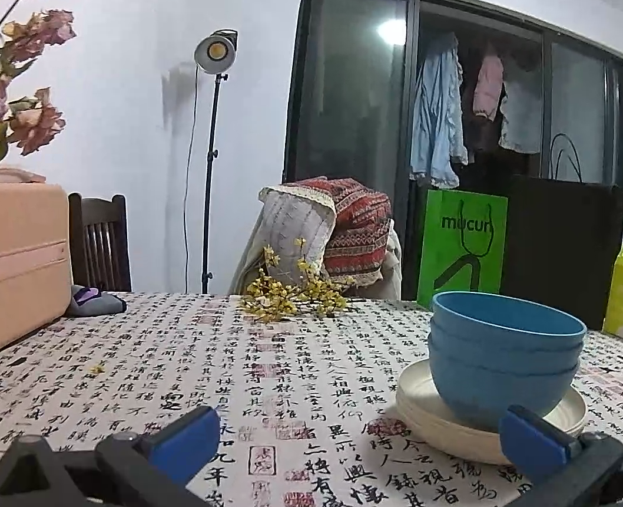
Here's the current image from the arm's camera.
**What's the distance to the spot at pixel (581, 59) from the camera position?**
Maybe 249.5 centimeters.

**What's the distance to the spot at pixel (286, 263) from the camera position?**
Maybe 141.7 centimeters.

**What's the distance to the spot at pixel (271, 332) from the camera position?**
Maybe 73.8 centimeters.

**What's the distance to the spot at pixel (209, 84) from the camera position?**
Maybe 202.5 centimeters.

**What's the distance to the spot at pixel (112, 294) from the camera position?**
Maybe 93.2 centimeters.

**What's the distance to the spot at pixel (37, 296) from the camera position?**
Maybe 61.5 centimeters.

